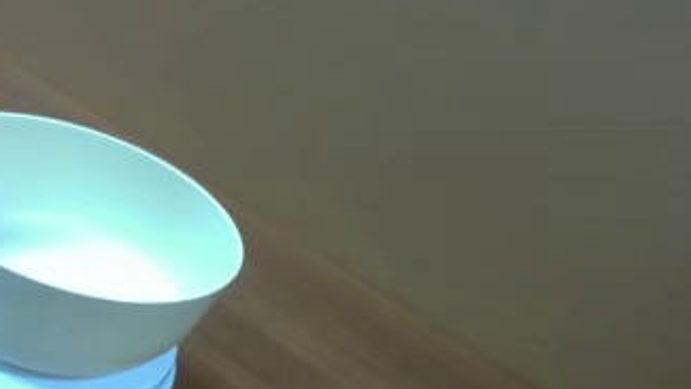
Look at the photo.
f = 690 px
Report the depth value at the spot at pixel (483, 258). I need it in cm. The spot at pixel (483, 258) sits about 62 centimetres away.
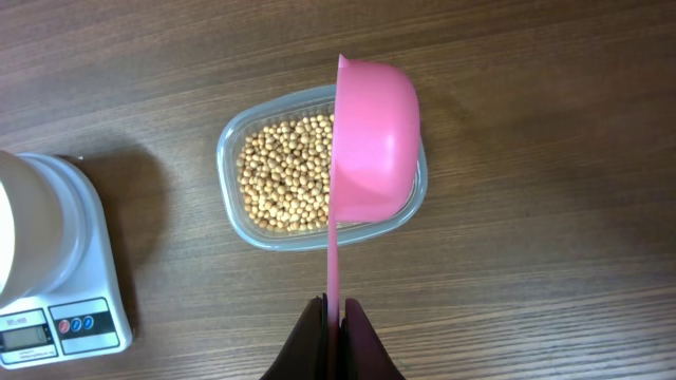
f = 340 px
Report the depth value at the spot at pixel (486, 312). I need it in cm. The spot at pixel (486, 312) sits about 32 centimetres away.
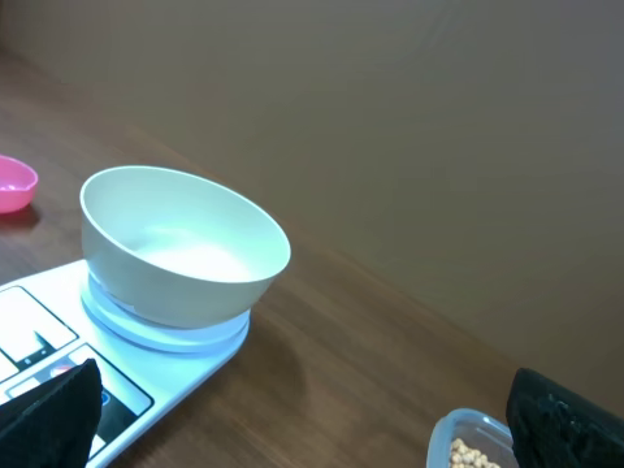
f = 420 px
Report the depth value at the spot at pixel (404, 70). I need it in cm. The spot at pixel (404, 70) sits about 56 centimetres away.
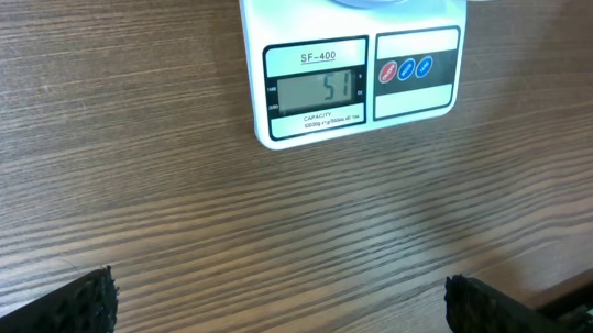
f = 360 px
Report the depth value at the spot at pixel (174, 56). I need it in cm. The spot at pixel (174, 56) sits about 20 centimetres away.
